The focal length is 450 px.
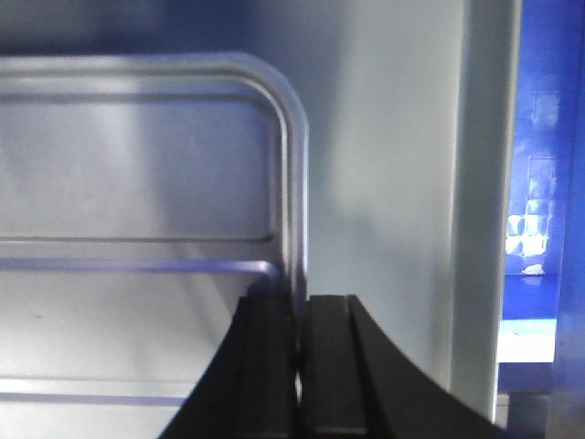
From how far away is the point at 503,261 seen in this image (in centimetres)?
15.8

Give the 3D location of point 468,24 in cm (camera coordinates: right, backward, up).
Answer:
(5.7, -14.7, 5.8)

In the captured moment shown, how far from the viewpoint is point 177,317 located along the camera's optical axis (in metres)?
0.127

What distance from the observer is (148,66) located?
105mm

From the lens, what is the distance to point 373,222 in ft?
0.531

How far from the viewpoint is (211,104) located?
0.109m

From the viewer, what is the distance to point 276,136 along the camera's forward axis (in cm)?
10.9

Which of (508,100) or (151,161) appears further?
(508,100)

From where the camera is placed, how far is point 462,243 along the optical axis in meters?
0.164

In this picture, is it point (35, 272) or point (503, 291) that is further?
point (503, 291)

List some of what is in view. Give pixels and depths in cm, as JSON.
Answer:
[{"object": "silver tray", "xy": [138, 165], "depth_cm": 11.4}, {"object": "grey tray", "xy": [384, 137], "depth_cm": 15.6}]

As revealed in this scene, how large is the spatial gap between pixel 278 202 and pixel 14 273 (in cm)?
7.8

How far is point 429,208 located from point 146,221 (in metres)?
0.097

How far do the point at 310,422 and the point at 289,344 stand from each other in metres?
0.021

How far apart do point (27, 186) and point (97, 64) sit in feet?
0.126

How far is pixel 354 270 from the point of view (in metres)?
0.166

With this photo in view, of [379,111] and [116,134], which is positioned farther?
[379,111]

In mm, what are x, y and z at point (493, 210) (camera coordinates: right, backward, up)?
(68, -155, -2)
